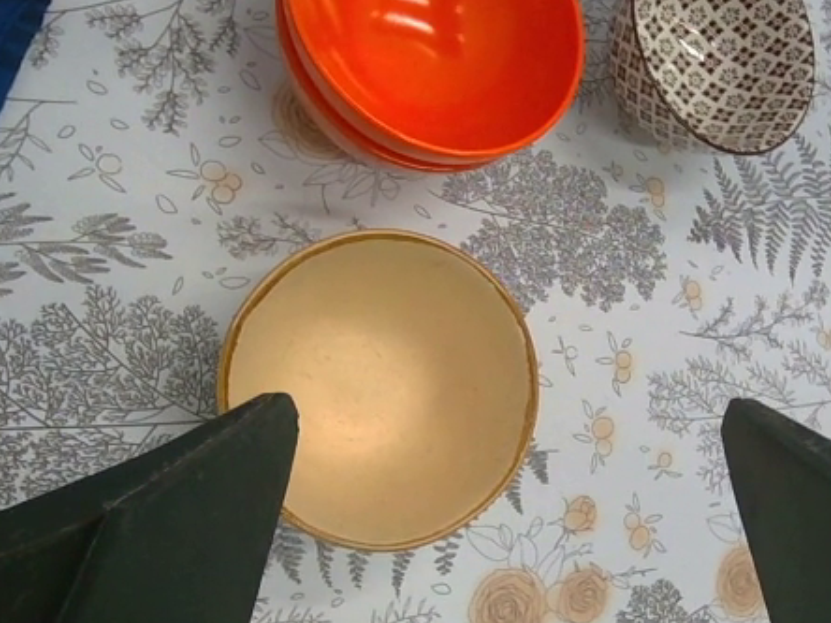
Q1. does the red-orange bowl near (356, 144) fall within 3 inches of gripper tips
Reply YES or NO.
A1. NO

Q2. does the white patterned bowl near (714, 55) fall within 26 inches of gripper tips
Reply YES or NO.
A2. YES

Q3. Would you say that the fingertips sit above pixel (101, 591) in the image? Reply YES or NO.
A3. YES

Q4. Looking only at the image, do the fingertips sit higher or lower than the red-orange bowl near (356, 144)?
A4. lower

